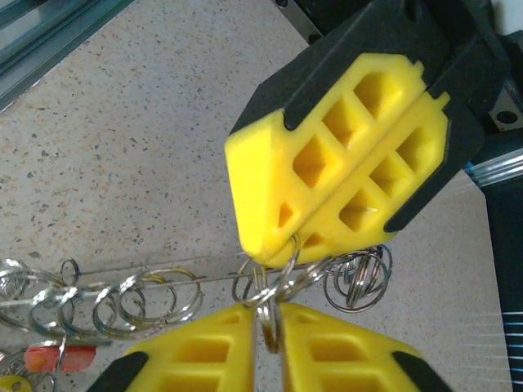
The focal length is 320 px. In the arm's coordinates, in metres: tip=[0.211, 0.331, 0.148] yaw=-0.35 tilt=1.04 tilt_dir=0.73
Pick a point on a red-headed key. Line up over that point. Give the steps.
Red-headed key: pixel (55, 355)
Spot straight below the gripper: (130, 327)
Gap right in the image ≈ -0.035 m
Gap up in the image ≈ -0.014 m
Image right, in the arm's axes = (cos(yaw), sin(yaw)) = (cos(-0.35), sin(-0.35)) = (0.939, -0.343)
Image up, in the arm's axes = (-sin(yaw), cos(yaw)) = (0.343, 0.939)
Move = gap right · image right + gap up · image up = -0.035 · (0.939, -0.343) + (-0.014) · (0.343, 0.939) = (-0.038, -0.001) m
Target = tip + move = (0.211, 0.331) + (-0.038, -0.001) = (0.173, 0.330) m
Distance to move = √((-0.038)² + (-0.001)²) = 0.038 m
Already lined up (within 0.02 m)? 0.038 ≥ 0.02, so no
